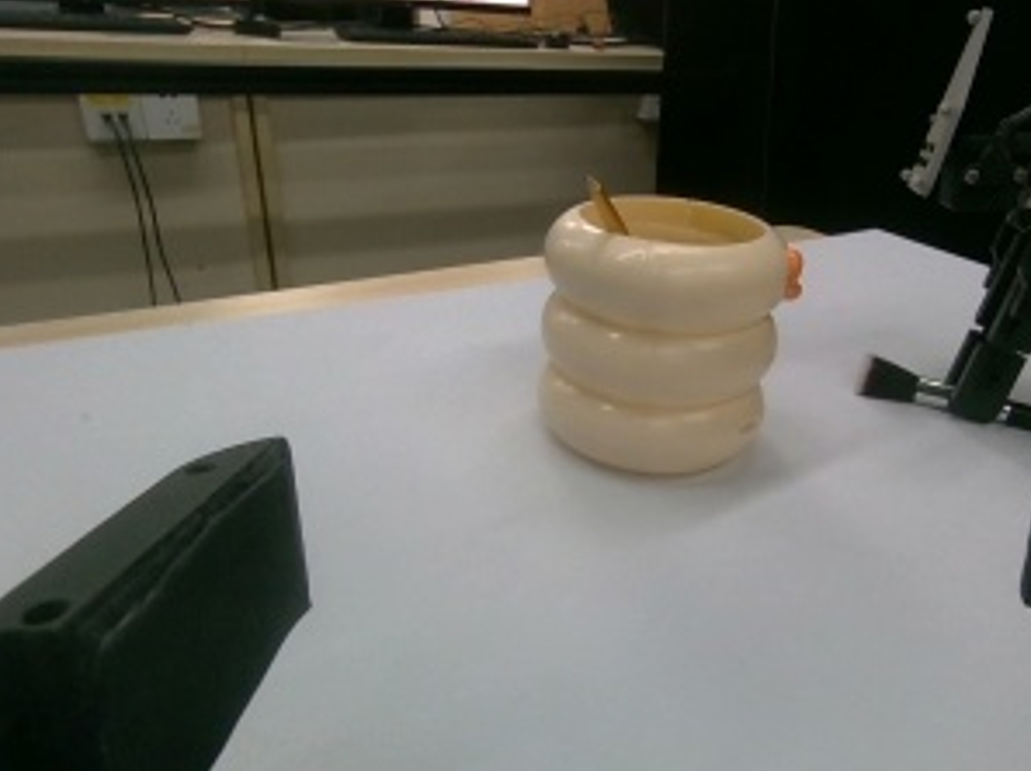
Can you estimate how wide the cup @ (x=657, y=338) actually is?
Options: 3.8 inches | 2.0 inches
3.8 inches
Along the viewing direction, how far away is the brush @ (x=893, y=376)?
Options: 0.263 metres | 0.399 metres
0.399 metres
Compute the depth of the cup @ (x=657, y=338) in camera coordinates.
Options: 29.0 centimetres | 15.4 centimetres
29.0 centimetres
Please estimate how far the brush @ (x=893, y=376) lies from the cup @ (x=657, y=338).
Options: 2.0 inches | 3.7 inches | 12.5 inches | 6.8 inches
6.8 inches
